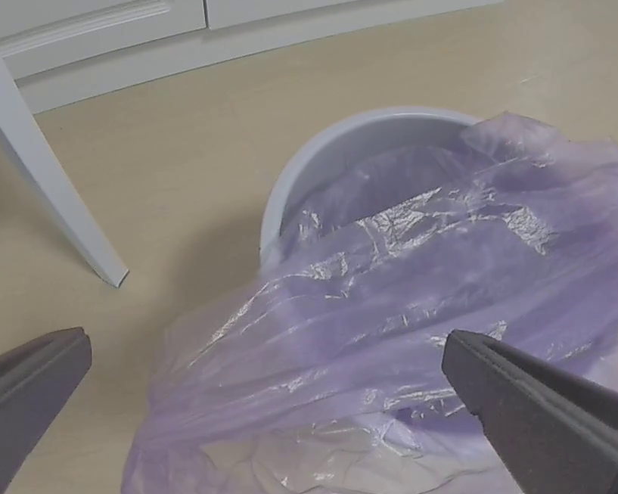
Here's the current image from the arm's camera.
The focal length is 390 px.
closer one? point [612, 113] / point [199, 285]
point [199, 285]

closer one? point [377, 150] / point [153, 283]
point [377, 150]

closer one? point [60, 247] / point [49, 398]
point [49, 398]

Point [74, 213] — depth in centimetres? Number only.
30.6

I need the actual distance from point [199, 285] to point [377, 150], not the on-screen one. (Unit: centimetres) Number only.
27.2

Give an estimate of the distance between point [60, 247] and point [49, 398]. (Unit: centimetres) Number only.
45.3

Give the 3D distance separating point [153, 283] and point [612, 113]. (Unit: centimetres) Number only.
89.8

